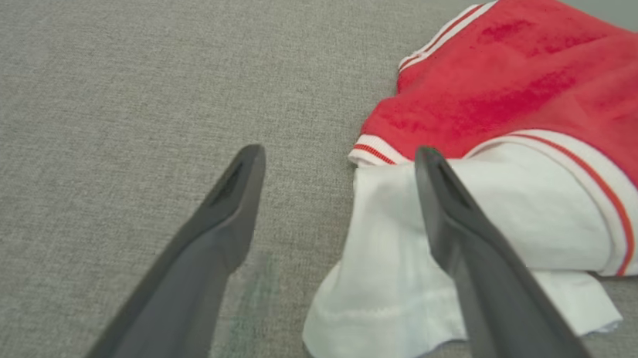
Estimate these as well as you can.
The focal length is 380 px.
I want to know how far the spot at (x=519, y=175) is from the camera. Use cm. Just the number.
12.0
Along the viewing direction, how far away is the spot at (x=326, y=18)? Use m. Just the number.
0.248
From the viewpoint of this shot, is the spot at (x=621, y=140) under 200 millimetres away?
Yep
